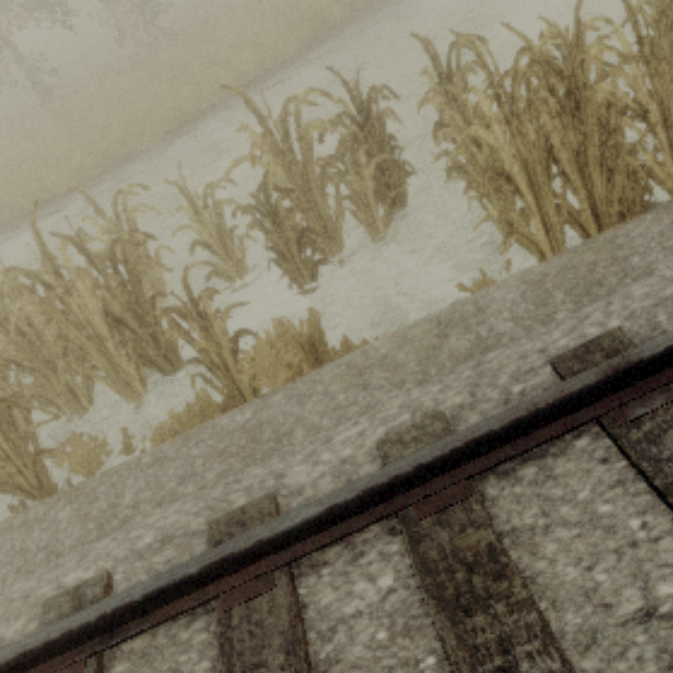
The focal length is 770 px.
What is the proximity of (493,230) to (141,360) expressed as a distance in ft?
11.8

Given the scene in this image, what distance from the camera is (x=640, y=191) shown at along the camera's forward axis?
5842 millimetres

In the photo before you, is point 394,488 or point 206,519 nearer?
point 394,488

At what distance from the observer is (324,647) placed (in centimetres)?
315

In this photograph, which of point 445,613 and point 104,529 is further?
point 104,529

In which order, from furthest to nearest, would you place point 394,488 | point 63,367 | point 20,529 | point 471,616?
point 63,367, point 20,529, point 394,488, point 471,616

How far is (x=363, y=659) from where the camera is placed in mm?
3020

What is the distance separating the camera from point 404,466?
349cm

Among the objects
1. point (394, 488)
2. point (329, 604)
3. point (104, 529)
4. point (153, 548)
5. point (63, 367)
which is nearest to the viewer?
point (329, 604)

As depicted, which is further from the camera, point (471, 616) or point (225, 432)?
point (225, 432)

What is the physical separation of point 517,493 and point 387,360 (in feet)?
5.67

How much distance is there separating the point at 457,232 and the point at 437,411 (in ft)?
13.2

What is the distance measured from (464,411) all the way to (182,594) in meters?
1.67

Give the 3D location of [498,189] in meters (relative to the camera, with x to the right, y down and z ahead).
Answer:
(1.37, -1.22, 6.55)

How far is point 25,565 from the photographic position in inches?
190

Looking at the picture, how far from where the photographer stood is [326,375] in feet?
16.9

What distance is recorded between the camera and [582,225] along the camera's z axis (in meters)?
6.07

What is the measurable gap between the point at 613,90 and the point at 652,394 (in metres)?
2.74

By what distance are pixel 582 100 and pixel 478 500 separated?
340 cm

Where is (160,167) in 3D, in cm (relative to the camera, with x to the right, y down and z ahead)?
(-322, -306, 1454)

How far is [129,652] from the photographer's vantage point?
360 centimetres
